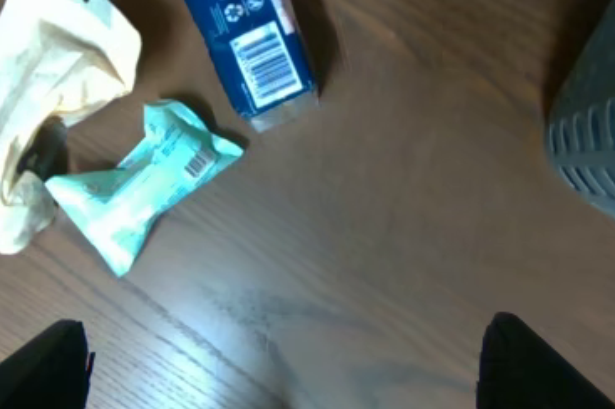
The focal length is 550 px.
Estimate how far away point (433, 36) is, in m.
0.391
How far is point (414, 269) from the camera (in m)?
0.385
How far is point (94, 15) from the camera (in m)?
0.393
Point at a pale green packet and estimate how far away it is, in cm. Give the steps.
Position in the image: (114, 201)
Endpoints: (82, 231), (196, 115)
Apparent span = sqrt((196 - 82)^2 + (231 - 115)^2) = 163 px
Actual span ≈ 11.6 cm
Distance from the camera = focal length * actual span / apparent span = 550 * 11.6 / 163 = 39.1 cm
